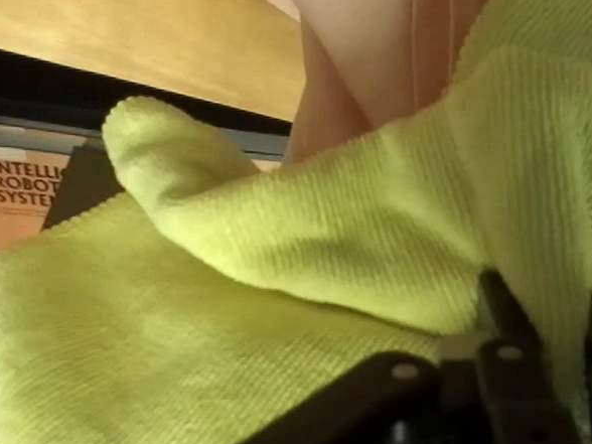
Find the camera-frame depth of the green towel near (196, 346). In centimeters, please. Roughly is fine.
Roughly 17cm

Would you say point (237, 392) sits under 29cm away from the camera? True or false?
True

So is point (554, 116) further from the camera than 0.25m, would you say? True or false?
False

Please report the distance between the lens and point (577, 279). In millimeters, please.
Roughly 141mm

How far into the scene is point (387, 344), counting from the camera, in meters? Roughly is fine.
Roughly 0.16m

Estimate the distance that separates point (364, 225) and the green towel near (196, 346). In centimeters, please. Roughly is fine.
Roughly 5cm

